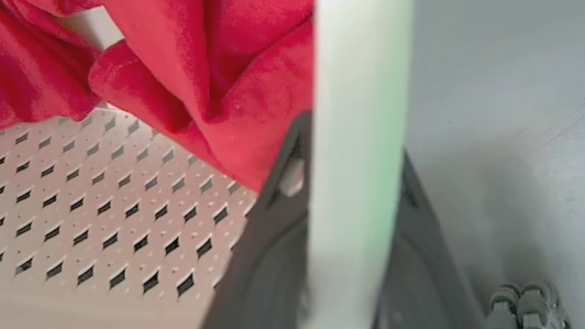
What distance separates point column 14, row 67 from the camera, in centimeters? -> It's roughly 25.8 centimeters from the lens.
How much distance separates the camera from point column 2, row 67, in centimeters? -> It's about 25.6 centimeters away.
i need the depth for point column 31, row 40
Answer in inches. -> Depth: 10.0 inches.
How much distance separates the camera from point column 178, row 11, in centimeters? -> Around 18.3 centimeters.
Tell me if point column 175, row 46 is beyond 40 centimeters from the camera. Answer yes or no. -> No
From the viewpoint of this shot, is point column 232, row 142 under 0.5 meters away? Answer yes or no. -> Yes
